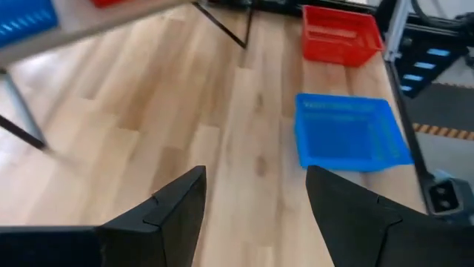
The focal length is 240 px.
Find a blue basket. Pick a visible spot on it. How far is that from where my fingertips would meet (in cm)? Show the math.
Where the fingertips would meet: pixel (260, 177), depth ≈ 11.0 cm
Blue basket: pixel (348, 133), depth ≈ 41.0 cm
Forward = object depth - fingertip depth = 41.0 - 11.0 = 30.0 cm
Right of the fingertips ≈ 17.8 cm
Down from the fingertips ≈ -2.2 cm
Distance = √(forward² + right² + down²) = √(30.0² + 17.8² + (-2.2)²) = 35.0 cm
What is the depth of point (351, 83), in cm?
47.8
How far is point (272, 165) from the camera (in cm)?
36.8
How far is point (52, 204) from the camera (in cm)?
30.6
